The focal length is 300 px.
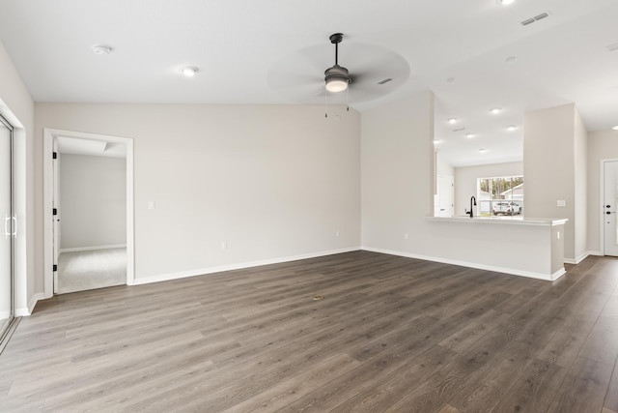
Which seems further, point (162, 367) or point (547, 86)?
point (547, 86)

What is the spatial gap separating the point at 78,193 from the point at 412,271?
27.3 ft

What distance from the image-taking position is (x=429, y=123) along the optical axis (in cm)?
577

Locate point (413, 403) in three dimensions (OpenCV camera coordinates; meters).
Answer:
(0.63, 1.19, 1.78)

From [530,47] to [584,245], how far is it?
4.92 meters

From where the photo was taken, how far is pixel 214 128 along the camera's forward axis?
508cm

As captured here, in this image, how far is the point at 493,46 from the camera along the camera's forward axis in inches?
149

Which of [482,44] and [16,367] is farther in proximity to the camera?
[482,44]

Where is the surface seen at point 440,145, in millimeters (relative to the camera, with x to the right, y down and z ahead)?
(4001, -1847, 8992)

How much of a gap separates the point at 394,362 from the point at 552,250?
12.3ft

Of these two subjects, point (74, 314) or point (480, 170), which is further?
point (480, 170)

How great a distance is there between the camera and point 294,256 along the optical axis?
6.13m

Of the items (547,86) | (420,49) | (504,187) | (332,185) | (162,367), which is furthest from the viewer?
(504,187)

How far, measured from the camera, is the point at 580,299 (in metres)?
3.64

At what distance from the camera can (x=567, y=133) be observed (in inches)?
217

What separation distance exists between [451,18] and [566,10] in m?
1.15

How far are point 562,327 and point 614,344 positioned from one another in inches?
14.6

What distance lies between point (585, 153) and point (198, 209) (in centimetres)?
816

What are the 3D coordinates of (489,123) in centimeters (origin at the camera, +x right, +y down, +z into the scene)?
(414, -191, 681)

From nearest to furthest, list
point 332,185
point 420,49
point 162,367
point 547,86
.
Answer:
point 162,367
point 420,49
point 547,86
point 332,185

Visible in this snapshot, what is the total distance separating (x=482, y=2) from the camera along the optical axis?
2834 mm

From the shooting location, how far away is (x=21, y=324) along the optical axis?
300 cm

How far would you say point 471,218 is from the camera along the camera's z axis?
539cm
